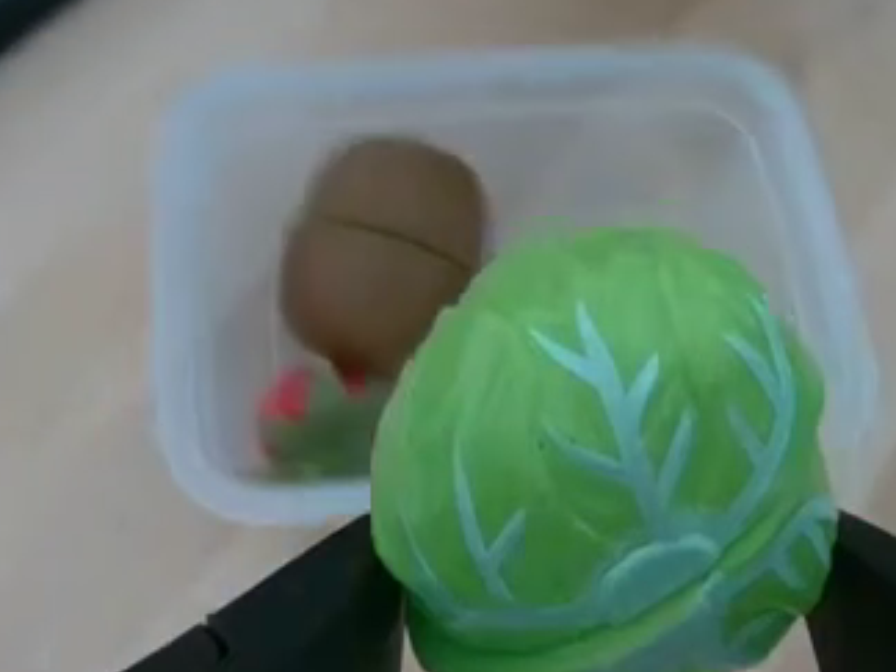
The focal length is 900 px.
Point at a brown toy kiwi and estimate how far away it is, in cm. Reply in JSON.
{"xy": [388, 228], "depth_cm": 22.6}
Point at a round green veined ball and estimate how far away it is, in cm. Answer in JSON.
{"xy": [609, 518], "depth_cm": 8.1}
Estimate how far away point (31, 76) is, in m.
0.285
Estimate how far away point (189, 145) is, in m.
0.283
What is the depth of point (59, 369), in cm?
25.4
